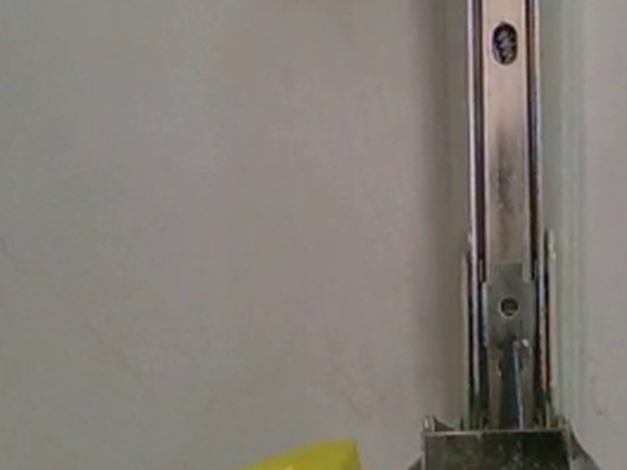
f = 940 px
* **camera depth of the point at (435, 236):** 9.2in.
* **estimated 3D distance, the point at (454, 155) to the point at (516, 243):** 1.1in.
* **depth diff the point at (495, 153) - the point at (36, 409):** -1.8in.
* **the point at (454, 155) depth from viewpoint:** 9.1in.
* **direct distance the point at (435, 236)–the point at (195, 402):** 3.0in.
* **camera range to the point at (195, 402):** 9.9in.
